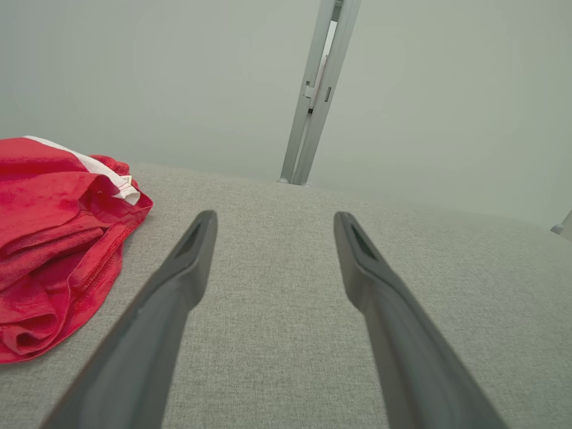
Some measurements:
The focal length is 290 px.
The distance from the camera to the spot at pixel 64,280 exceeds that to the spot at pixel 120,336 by 153 millimetres.
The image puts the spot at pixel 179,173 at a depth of 442 millimetres.
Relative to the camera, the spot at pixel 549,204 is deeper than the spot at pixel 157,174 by 572 millimetres.
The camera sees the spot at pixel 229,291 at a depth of 261 millimetres.
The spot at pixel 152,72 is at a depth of 636 millimetres.
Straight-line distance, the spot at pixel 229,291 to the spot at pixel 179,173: 252 millimetres.
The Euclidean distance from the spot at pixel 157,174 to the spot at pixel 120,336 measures 396 millimetres.
